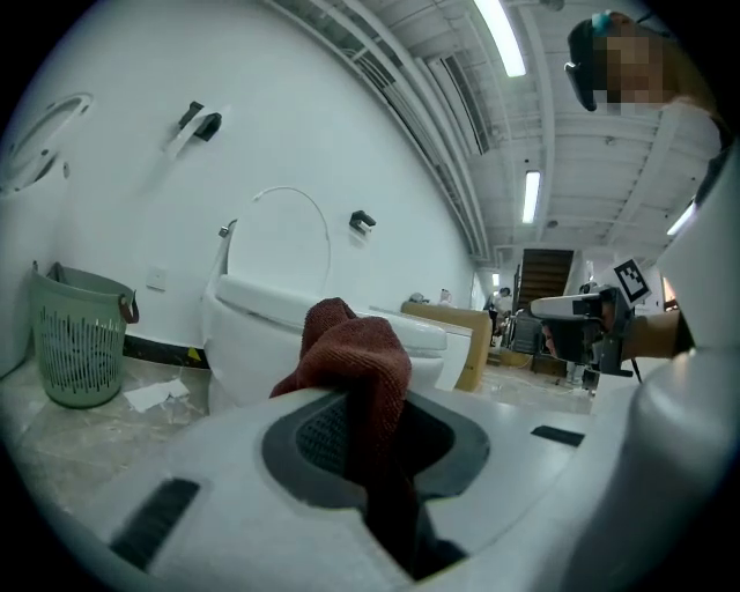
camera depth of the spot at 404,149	165.5 centimetres
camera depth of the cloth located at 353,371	8.4 centimetres
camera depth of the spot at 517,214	251.1 centimetres
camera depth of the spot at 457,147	161.2 centimetres
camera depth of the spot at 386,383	8.1 centimetres
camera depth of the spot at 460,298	370.9 centimetres
